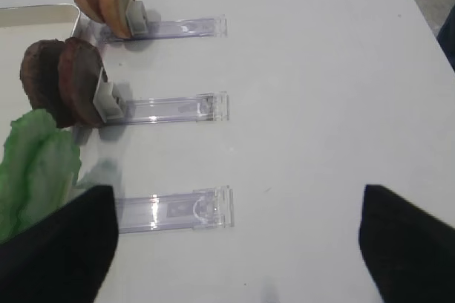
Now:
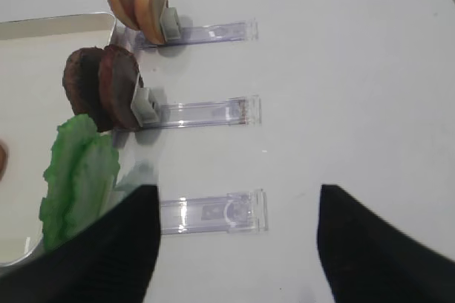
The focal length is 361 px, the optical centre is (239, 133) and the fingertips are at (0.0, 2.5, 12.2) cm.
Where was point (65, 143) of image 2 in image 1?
[19, 139]
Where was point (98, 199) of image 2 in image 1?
[56, 197]
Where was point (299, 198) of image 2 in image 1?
[267, 194]
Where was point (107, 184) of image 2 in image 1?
[67, 182]
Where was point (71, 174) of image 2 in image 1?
[26, 172]
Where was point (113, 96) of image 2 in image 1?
[74, 90]
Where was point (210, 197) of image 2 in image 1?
[175, 194]
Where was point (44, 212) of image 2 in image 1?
out of view
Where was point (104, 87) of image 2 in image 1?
[64, 81]
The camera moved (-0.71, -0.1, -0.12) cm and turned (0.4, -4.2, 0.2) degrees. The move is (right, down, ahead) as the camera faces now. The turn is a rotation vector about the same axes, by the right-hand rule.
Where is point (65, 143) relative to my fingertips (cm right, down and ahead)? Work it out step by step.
Match in image 1: (19, 139)
Lens distortion: small
Corrected for the turn = (19, 139) rotated by (-0.4, 4.2, -0.2) degrees = (54, 142)
Disparity in x = 54 - 65 = -11 px
Pixels from centre = 54 - 239 = -185 px
Depth = (focal length · move right - pixels from centre · move ahead) / disparity = (361 · (-0.71) - (-185) · (-0.12)) / (-11) = (-256.31 - 22.2) / (-11) = -278.51 / (-11) = 25.3 cm
Right of the camera = (x - centre x) · depth / focal length = (65 - 239) · 25.3 / 361 = -12.2 cm
Down from the camera = (y - centre y) · depth / focal length = (143 - 133) · 25.3 / 361 = 0.7 cm
Offset = (right, down, depth) - fingertips = (-12.2, 0.7, 25.3) - (0.0, 2.5, 12.2) = (-12.2, -1.8, 13.1) cm
Would closing now pinch that exact spot? no
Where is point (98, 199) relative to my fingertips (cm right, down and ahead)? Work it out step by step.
Match in image 1: (56, 197)
Lens distortion: small, but the point shifts too little to triangulate reliably
Estimated depth ≈ 30.2 cm
Right of the camera = (x - centre x) · depth / focal length = (98 - 239) · 30.2 / 361 = -11.8 cm
Down from the camera = (y - centre y) · depth / focal length = (199 - 133) · 30.2 / 361 = 5.5 cm
Offset = (right, down, depth) - fingertips = (-11.8, 5.5, 30.2) - (0.0, 2.5, 12.2) = (-11.8, 3.0, 18.0) cm
Would closing now pinch that exact spot? no
